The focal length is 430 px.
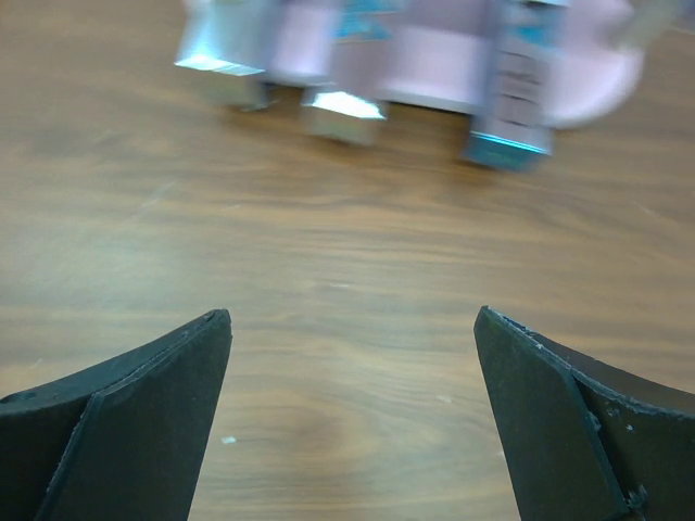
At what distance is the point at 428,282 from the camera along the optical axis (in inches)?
13.71

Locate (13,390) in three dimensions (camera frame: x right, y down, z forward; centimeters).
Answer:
(-24.0, 8.6, 29.6)

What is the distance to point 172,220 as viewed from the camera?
33.3cm

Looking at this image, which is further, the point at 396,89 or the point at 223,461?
the point at 396,89

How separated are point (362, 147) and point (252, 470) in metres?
0.268

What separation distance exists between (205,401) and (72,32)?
382 mm

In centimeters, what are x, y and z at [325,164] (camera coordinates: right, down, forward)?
(-2.6, -8.6, 35.8)

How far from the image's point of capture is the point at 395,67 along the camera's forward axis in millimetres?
352

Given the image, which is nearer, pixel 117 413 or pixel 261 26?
pixel 117 413

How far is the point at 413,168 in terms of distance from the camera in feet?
1.204

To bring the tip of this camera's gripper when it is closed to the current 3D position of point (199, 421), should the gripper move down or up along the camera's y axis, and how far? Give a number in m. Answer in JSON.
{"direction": "down", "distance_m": 0.026}

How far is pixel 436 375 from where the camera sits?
33.4cm

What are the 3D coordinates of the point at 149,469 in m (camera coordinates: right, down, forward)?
(-0.046, 0.045, 0.093)

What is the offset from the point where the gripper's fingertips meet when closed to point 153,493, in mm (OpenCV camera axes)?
(-44, 33, -55)

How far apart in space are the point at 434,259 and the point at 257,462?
20.6 centimetres

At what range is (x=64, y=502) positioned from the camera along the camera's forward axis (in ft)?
0.226

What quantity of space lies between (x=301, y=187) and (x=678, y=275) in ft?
1.125

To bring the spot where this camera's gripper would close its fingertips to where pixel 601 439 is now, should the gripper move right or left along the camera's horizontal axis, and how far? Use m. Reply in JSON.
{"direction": "right", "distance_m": 0.044}

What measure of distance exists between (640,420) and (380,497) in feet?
0.949

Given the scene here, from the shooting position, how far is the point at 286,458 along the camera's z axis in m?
0.309

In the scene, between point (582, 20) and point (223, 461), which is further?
point (582, 20)

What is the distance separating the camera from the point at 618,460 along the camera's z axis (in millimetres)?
69

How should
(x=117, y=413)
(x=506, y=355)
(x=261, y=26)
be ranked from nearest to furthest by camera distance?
(x=117, y=413) < (x=506, y=355) < (x=261, y=26)

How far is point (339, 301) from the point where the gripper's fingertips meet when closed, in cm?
18.8

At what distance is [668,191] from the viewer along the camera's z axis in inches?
15.54

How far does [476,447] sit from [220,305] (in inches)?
8.82

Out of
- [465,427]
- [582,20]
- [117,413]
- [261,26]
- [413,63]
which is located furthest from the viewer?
[582,20]
